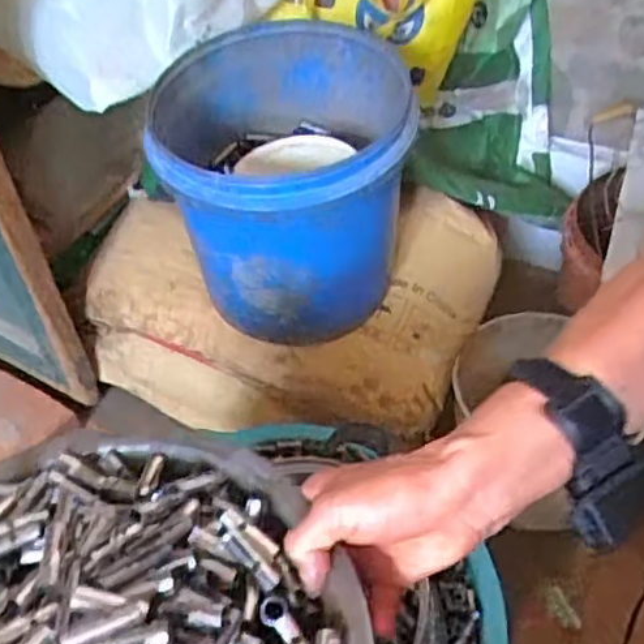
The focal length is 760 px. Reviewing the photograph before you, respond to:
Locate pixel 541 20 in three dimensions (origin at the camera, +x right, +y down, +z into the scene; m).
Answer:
(0.345, -0.475, 1.193)

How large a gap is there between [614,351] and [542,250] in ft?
2.555

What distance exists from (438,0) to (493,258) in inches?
13.45

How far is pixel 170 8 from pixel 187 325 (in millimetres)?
371

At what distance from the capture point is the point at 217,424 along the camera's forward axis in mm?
1005

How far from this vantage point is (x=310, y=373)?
0.895 m

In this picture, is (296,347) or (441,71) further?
(441,71)

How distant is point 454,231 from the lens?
3.354 feet

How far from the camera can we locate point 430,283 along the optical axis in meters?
1.035

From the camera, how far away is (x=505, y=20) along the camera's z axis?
116.8 centimetres

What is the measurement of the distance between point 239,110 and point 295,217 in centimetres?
27.2

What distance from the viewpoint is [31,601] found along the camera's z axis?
377mm

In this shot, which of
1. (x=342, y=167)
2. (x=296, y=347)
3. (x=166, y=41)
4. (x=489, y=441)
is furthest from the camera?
(x=296, y=347)

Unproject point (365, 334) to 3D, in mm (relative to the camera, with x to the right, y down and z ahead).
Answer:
(51, 14, 898)

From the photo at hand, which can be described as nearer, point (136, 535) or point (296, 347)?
point (136, 535)

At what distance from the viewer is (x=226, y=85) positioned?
877 mm

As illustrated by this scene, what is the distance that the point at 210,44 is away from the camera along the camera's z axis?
831 millimetres

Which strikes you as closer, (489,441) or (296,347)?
(489,441)

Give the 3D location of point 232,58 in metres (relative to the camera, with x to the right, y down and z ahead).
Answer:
(-0.103, -0.303, 0.854)

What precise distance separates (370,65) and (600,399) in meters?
0.593

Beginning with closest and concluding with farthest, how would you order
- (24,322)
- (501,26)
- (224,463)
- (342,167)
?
(224,463)
(342,167)
(24,322)
(501,26)

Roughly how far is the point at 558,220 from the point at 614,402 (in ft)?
2.317

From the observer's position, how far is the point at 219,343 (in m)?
0.946
